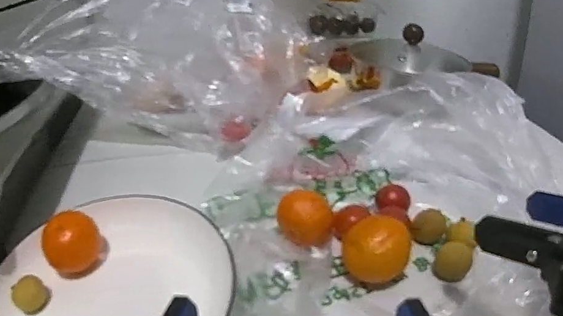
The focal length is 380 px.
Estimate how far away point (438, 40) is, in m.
0.734
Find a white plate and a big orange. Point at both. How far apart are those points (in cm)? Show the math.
White plate: pixel (167, 250), depth ≈ 25.0 cm
Big orange: pixel (379, 242), depth ≈ 21.9 cm
Difference in the image plane ≈ 13.8 cm
Depth difference = 25.0 - 21.9 = 3.1 cm
Straight-line distance = sqrt(difference in the image plane^2 + depth difference^2) = sqrt(13.8^2 + 3.1^2) = 14.1 cm
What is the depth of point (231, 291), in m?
0.193
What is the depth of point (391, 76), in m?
0.417
